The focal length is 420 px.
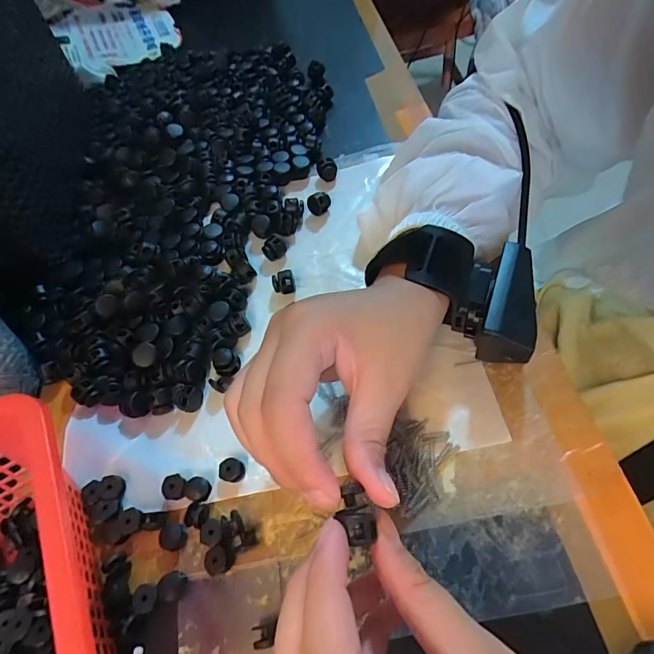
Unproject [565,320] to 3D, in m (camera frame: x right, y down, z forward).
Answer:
(0.244, -0.007, 0.432)

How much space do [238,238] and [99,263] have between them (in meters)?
0.117

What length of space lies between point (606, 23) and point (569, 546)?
278 millimetres

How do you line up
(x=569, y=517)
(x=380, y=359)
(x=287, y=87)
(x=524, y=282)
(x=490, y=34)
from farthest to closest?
(x=287, y=87) → (x=490, y=34) → (x=524, y=282) → (x=569, y=517) → (x=380, y=359)

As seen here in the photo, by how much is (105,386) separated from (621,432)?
0.387 m

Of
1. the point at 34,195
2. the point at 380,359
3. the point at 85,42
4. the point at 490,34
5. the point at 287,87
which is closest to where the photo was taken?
the point at 380,359

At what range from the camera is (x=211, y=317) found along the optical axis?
0.298 metres

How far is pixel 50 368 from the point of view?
0.296 meters

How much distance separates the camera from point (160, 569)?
23.4 centimetres

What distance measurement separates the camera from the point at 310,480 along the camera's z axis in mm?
156

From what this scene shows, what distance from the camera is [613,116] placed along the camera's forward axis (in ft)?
0.803

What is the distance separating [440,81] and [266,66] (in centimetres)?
153.2

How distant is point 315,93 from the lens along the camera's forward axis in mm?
426

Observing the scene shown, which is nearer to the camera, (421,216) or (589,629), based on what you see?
(589,629)

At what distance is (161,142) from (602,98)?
1.139 feet

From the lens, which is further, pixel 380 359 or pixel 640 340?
pixel 640 340

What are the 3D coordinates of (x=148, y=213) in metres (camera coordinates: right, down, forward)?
(-0.151, -0.097, 0.358)

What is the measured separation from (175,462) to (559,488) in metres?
0.219

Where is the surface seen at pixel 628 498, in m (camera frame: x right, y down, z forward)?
(0.157, 0.089, 0.219)

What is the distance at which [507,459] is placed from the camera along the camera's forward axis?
23.4cm

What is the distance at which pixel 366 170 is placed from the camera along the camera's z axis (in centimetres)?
37.2

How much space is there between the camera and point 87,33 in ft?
1.787

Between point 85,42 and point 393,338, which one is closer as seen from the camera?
point 393,338
